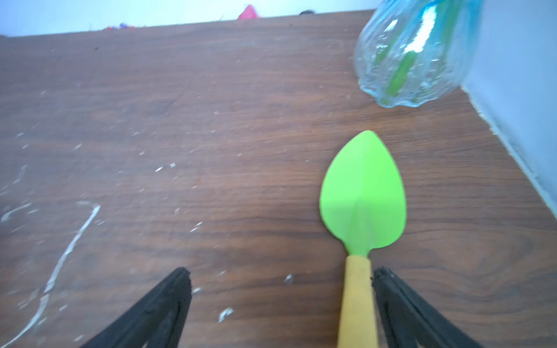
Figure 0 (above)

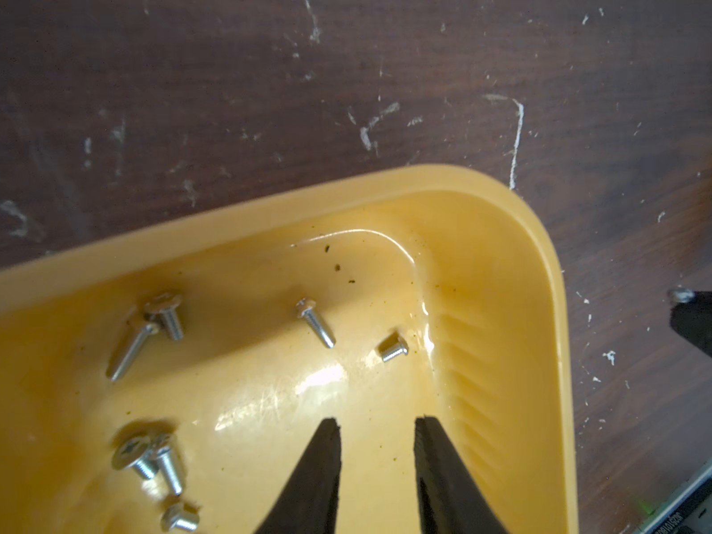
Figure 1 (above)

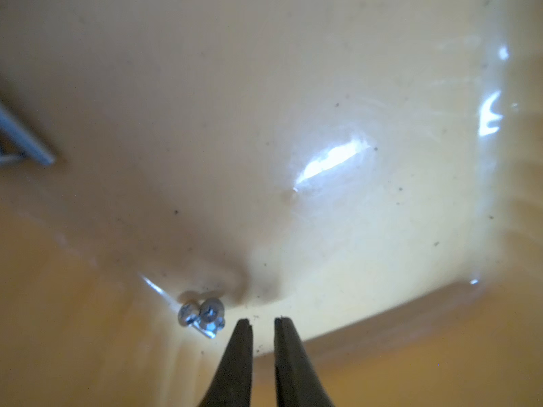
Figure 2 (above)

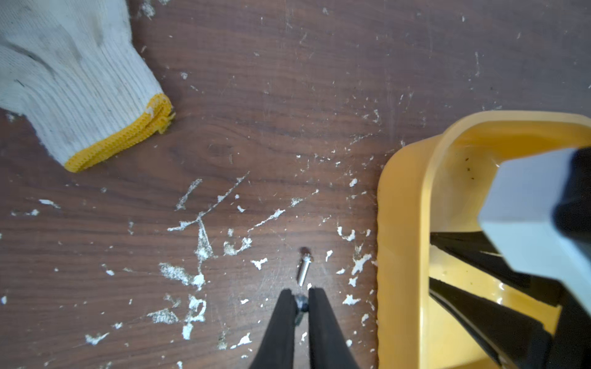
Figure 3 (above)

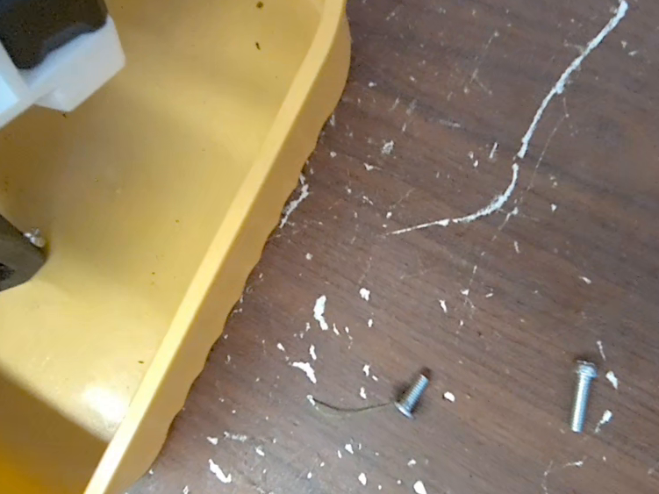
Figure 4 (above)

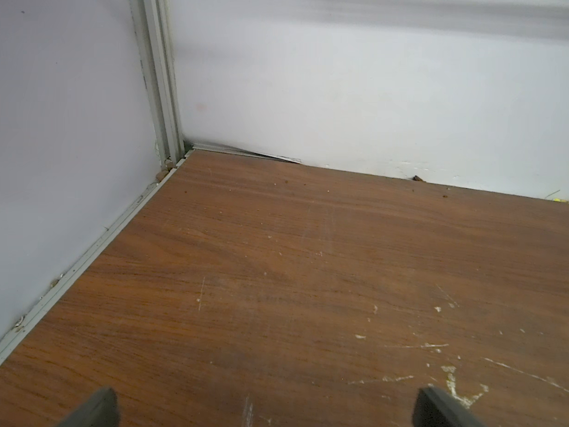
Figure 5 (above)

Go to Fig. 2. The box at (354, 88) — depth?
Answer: 6.4 cm.
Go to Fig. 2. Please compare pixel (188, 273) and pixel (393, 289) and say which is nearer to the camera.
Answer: Pretty sure it's pixel (188, 273).
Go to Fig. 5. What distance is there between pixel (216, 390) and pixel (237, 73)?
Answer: 36.2 cm
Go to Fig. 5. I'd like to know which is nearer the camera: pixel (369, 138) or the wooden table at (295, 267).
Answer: The wooden table at (295, 267) is closer to the camera.
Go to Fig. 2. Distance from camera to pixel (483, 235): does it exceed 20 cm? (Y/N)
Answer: N
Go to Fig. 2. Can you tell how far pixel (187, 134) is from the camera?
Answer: It's about 6.2 cm away.
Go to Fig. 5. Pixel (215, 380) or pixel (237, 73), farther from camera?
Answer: Pixel (237, 73), it's more distant.
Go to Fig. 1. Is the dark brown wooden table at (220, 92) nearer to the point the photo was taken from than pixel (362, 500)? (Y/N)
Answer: Y
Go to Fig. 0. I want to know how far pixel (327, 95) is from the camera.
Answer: Looks like 25.7 cm.
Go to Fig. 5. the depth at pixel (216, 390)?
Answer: I'd say 20.0 cm.
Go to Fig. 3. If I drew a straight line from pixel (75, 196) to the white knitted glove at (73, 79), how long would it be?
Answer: My estimate is 6.8 cm.
